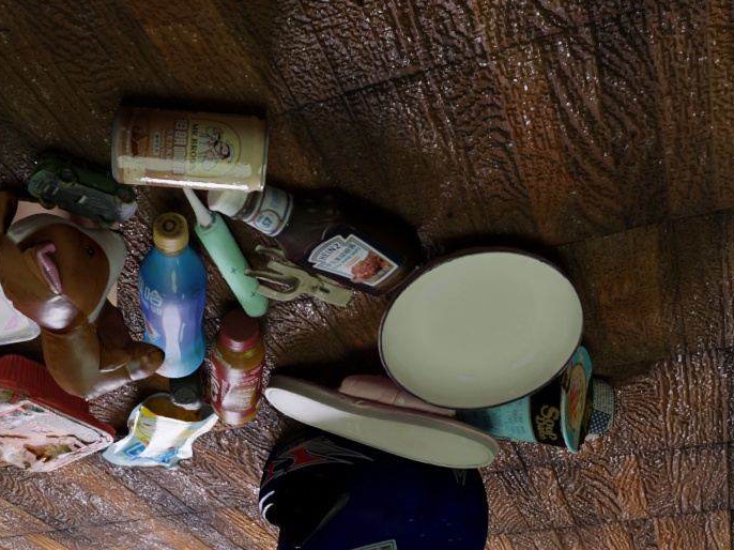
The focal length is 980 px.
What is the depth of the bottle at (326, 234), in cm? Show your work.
Edge pixels: (208, 192), (403, 278)
True size across the line of sight ~ 18.4 cm
Size in the image = sqrt((403 - 208)**2 + (278 - 192)**2) = 213 px
Distance = focal length * true size / size in the image = 980 * 18.4 / 213 = 84.7 cm
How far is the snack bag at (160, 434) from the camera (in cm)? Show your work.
Edge pixels: (103, 456), (216, 415)
True size across the line of sight ~ 15.2 cm
Size in the image = sqrt((216 - 103)**2 + (456 - 415)**2) = 120 px
Distance = focal length * true size / size in the image = 980 * 15.2 / 120 = 124.1 cm
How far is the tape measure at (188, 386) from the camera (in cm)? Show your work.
Edge pixels: (197, 368), (197, 409)
True size across the line of sight ~ 4.5 cm
Size in the image = 409 - 368 = 41 px
Distance = focal length * true size / size in the image = 980 * 4.5 / 41 = 107.6 cm
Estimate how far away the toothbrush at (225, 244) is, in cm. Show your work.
Edge pixels: (185, 187), (264, 314)
True size across the line of sight ~ 13.5 cm
Size in the image = sqrt((264 - 185)**2 + (314 - 187)**2) = 150 px
Distance = focal length * true size / size in the image = 980 * 13.5 / 150 = 88.2 cm
